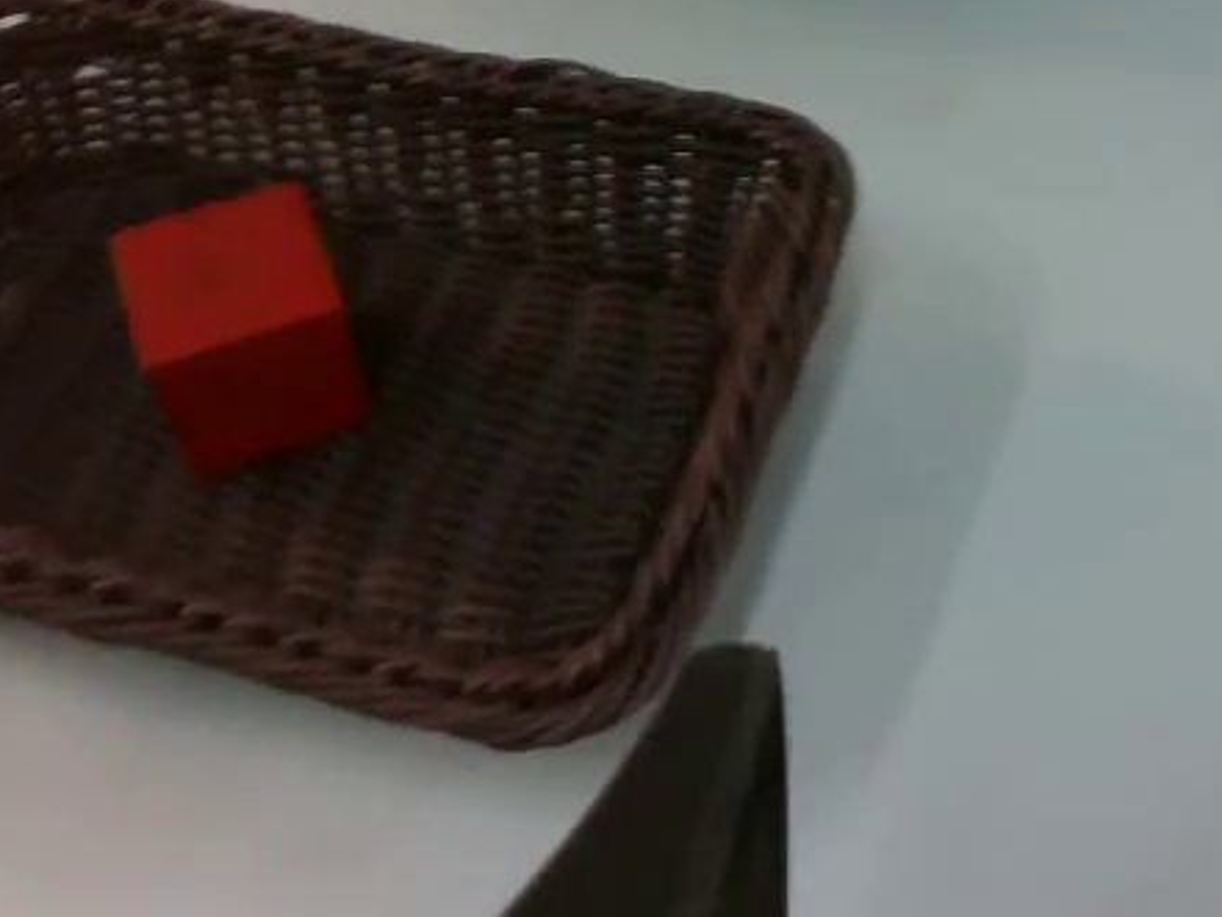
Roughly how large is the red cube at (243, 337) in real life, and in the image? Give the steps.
Physical size ~ 6.7 cm
Edges: (201, 210), (281, 449)
Apparent size = sqrt((281 - 201)**2 + (449 - 210)**2) = 252 px
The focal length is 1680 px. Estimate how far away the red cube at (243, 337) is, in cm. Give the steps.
Distance = focal length * physical size / apparent size = 1680 * 6.7 / 252 = 44.7 cm
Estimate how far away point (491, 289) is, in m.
0.50
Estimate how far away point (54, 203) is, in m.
0.53
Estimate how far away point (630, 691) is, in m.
0.36
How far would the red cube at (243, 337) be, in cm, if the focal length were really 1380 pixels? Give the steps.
Distance = focal length * physical size / apparent size = 1380 * 6.7 / 252 = 36.7 cm
